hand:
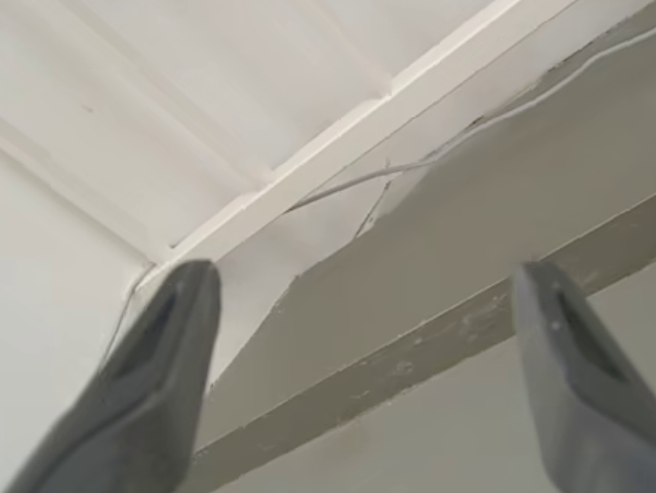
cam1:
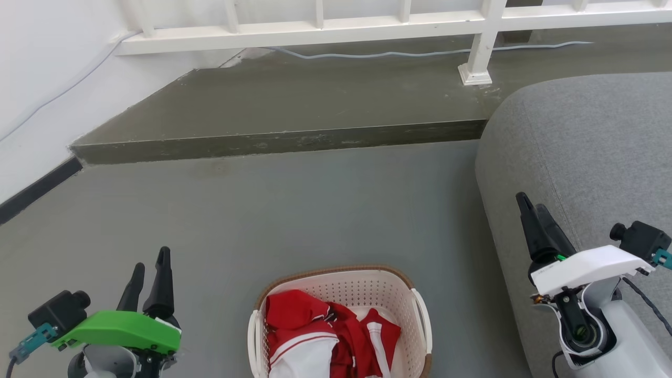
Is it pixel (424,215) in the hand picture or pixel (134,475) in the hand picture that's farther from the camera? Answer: pixel (424,215) in the hand picture
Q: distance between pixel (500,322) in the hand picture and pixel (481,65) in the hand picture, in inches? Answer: 10.5
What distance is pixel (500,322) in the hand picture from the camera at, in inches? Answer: 30.3
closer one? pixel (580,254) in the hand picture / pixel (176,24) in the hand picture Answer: pixel (580,254) in the hand picture
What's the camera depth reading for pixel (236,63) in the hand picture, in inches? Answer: 39.7
